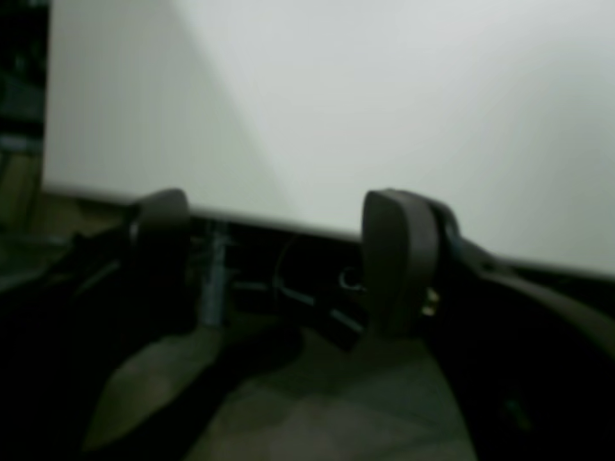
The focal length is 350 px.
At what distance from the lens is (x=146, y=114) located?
19.8 centimetres

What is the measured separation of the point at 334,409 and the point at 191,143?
92.7 centimetres

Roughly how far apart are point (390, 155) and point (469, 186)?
0.035m

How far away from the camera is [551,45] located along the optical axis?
14.2 cm

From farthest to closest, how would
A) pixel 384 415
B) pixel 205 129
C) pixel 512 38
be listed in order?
pixel 384 415, pixel 205 129, pixel 512 38

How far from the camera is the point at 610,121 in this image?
0.138 metres

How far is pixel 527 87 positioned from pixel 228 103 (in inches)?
5.31

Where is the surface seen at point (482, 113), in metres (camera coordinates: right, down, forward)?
(0.072, -0.048, 0.150)

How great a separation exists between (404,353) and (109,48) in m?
0.888

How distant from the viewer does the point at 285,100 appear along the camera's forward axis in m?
0.174

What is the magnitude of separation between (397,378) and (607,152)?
87.6 centimetres

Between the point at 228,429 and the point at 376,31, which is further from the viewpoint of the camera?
the point at 228,429

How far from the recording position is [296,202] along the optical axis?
0.174 metres

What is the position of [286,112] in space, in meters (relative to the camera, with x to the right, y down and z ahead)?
(-0.011, -0.059, 0.174)

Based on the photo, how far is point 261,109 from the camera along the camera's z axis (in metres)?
0.178

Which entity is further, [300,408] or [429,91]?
[300,408]

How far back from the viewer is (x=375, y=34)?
0.527 feet

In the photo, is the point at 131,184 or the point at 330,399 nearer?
the point at 131,184

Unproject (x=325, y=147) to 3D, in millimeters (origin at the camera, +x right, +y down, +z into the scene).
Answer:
(8, -40, 169)

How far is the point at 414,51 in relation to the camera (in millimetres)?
157

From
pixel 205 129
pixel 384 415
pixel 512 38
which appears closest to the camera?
pixel 512 38

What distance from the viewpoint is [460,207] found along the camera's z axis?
0.153 meters

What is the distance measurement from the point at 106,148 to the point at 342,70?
149 millimetres
